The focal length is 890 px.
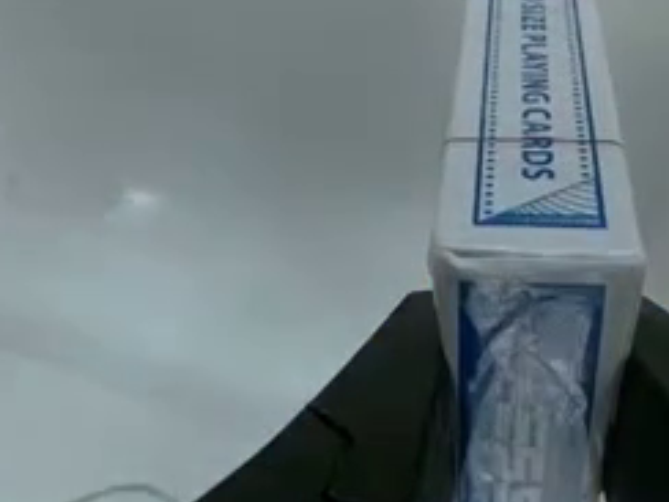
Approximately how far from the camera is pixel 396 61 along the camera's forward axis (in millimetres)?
197

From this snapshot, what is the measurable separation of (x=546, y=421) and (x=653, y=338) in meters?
0.014

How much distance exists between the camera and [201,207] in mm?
200

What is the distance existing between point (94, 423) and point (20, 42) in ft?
0.280

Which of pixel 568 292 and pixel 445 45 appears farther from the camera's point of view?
pixel 445 45

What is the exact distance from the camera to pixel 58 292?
7.94 inches

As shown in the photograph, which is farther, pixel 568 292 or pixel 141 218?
pixel 141 218

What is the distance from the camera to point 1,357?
0.671ft

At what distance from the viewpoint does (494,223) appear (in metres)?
0.080

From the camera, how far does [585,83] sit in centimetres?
9.8

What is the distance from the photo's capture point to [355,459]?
6.7 centimetres

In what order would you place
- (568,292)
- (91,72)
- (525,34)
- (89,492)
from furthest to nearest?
(89,492) → (91,72) → (525,34) → (568,292)

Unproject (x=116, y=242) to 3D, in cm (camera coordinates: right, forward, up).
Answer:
(-4.6, 20.0, 0.2)

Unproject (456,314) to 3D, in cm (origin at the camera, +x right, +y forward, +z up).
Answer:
(1.1, 7.9, -0.6)

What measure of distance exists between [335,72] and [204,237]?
47 mm

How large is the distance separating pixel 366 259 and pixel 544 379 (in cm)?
12.8

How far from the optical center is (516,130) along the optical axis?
9.2cm

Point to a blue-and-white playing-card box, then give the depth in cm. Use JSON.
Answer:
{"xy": [525, 253], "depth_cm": 7.6}
